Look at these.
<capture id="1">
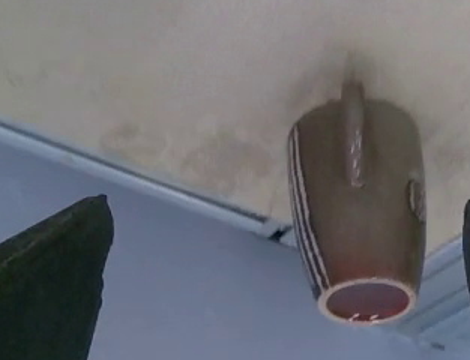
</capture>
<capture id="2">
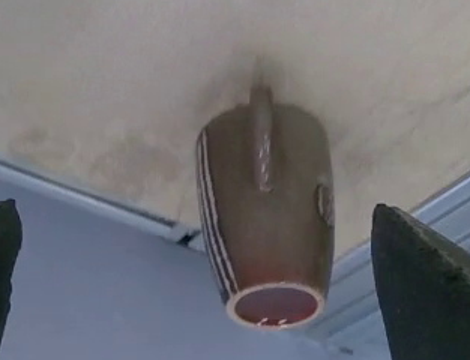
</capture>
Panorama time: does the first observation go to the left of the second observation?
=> yes
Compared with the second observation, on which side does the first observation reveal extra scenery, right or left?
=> left
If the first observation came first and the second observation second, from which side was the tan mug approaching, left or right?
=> right
